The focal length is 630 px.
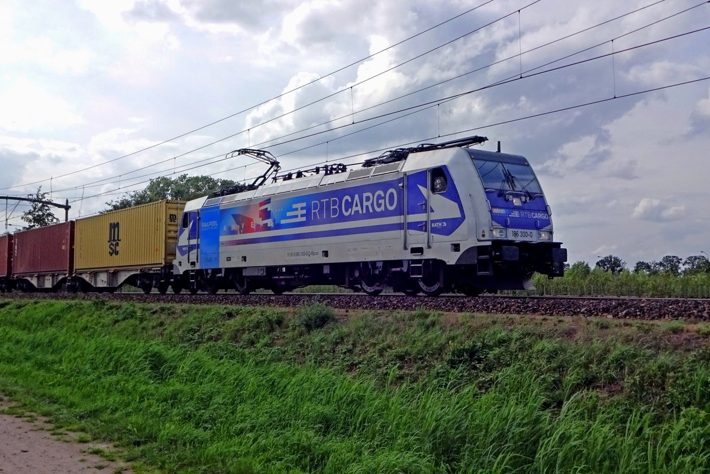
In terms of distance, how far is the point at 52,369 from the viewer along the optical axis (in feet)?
37.1

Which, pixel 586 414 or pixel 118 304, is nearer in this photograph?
pixel 586 414

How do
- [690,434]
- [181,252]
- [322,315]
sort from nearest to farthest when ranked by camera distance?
[690,434]
[322,315]
[181,252]

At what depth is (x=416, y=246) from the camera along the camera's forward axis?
14133 mm

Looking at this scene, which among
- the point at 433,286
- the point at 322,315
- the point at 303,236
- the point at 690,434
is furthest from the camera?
the point at 303,236

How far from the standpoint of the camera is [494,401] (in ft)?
23.7

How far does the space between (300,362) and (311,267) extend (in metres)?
7.47

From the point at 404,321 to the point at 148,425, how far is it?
14.7 ft

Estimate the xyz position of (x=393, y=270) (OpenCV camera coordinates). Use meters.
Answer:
(0.92, 0.80, 14.88)

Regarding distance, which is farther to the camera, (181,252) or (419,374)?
(181,252)

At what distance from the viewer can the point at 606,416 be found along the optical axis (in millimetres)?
6547

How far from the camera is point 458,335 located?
907cm

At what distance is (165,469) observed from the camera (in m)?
6.15

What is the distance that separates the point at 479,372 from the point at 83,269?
2438 centimetres

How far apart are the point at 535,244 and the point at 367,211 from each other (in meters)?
4.11

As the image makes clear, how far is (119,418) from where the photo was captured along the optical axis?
7945 millimetres

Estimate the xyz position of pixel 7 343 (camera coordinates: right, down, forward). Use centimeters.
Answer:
(-820, 251, 1477)

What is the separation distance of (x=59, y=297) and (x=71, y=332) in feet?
30.3

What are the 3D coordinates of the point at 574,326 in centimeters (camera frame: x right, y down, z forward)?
(305, 123, 867)

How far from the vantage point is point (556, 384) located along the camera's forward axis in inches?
292

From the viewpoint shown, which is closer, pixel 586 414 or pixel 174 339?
pixel 586 414

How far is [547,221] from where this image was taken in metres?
14.2

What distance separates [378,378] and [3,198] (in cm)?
3817
